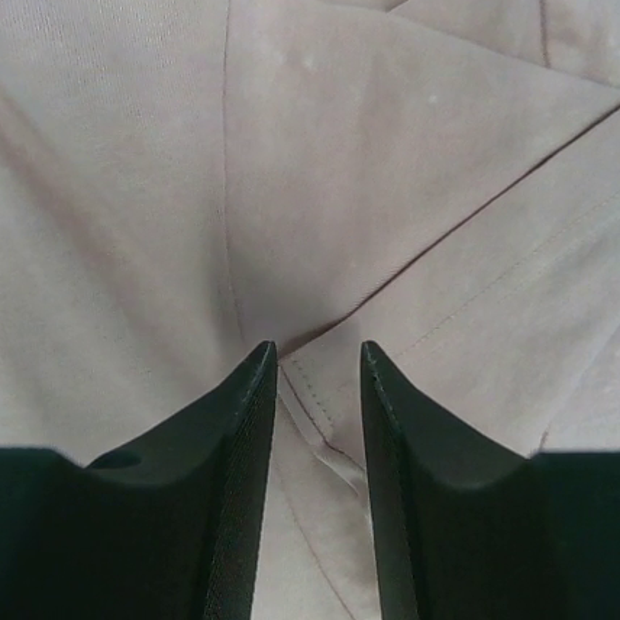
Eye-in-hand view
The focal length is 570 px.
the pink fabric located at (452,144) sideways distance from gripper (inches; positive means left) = -1.5
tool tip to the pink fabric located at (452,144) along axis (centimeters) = 5.3
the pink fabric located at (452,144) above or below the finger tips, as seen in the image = above
